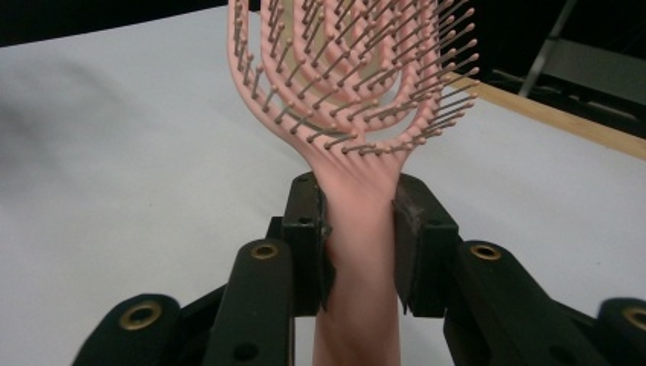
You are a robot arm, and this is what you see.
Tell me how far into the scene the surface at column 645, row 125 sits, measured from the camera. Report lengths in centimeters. The depth is 160.8 centimeters.
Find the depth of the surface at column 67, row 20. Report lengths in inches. 19.4 inches or so.
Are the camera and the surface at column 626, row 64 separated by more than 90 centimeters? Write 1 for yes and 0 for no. 1
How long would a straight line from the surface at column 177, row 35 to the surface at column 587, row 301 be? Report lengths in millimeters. About 531 millimeters apart.
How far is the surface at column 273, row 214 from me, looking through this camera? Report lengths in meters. Close to 0.234 meters.
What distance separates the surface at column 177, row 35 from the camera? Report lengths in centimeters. Approximately 46.5 centimeters.
